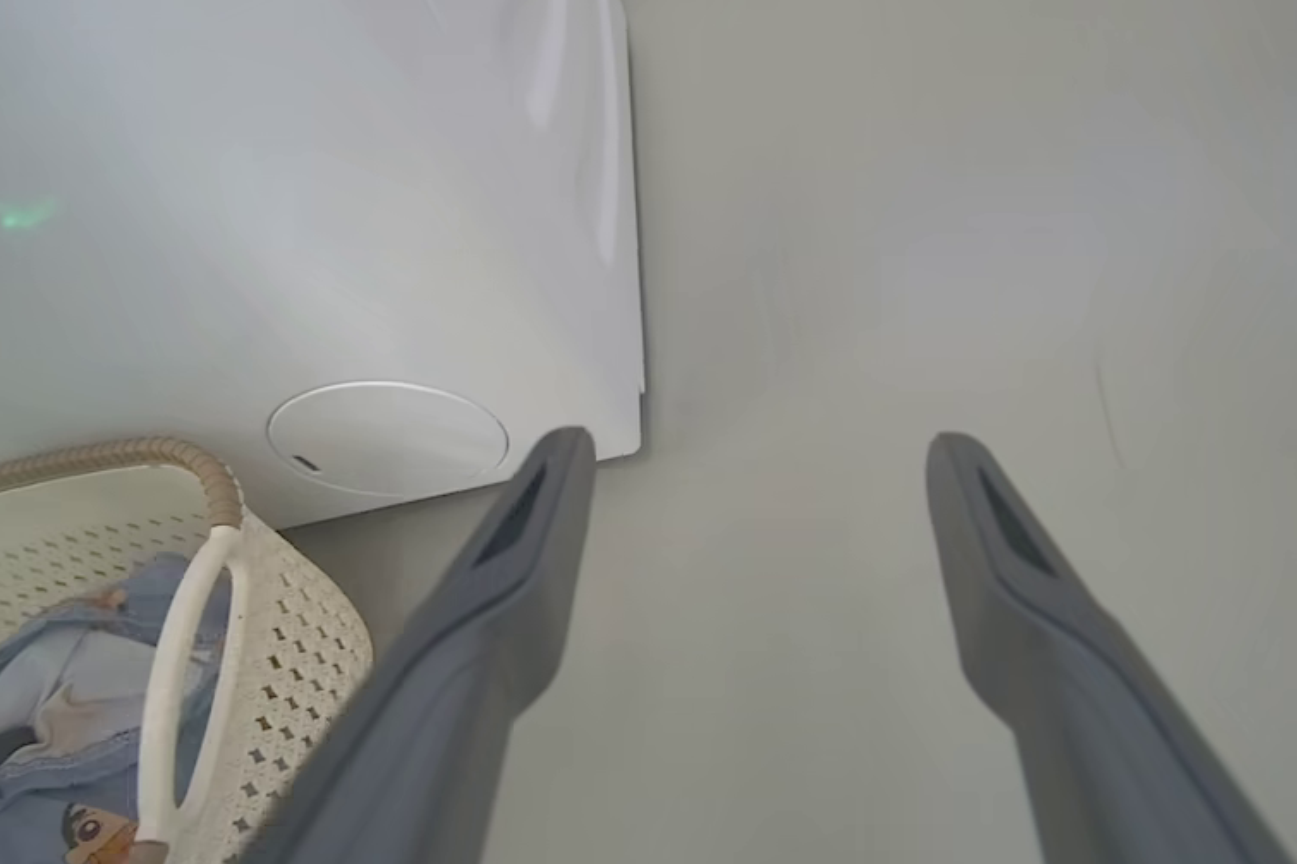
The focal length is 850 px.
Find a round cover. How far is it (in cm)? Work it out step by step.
Location: (389, 440)
Edge pixels: (268, 443), (509, 443)
Size in the image = 509 - 268 = 241 px
Real size ≈ 10.7 cm
Distance from the camera = focal length * real size / size in the image = 850 * 10.7 / 241 = 37.7 cm
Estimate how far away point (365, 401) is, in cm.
36.2
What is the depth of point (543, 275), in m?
0.329
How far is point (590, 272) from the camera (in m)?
0.385
